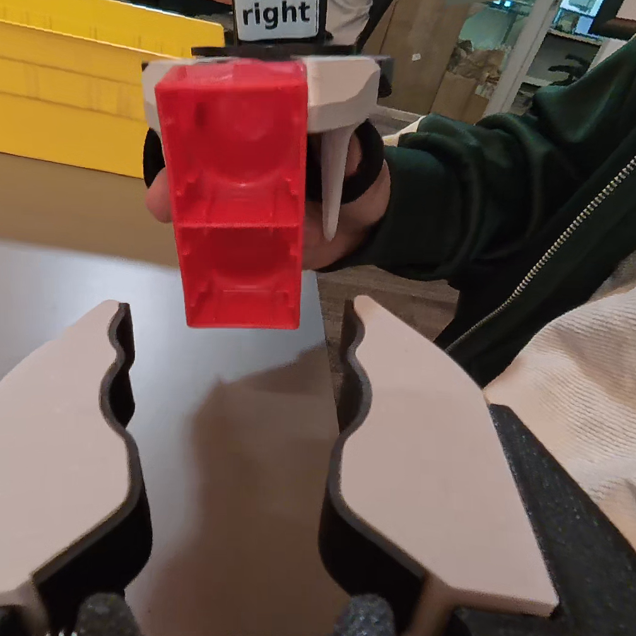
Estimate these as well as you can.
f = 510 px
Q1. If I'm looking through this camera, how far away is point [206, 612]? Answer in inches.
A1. Around 6.6 inches.

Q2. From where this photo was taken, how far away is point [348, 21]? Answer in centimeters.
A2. Maybe 191.5 centimeters.

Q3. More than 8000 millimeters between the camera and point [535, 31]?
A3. no

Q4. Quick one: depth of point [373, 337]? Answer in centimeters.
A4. I'd estimate 11.1 centimeters.

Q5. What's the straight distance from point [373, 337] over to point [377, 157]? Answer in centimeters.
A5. About 12.1 centimeters.

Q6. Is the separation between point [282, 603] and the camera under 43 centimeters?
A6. yes

